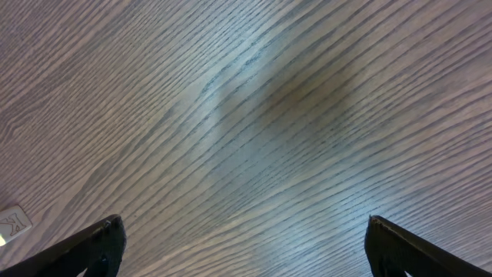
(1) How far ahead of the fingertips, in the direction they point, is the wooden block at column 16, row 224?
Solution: 13.4 cm
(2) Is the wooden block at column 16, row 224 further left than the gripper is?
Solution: yes
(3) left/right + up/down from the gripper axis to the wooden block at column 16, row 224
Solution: left by 25.0 cm, down by 12.8 cm
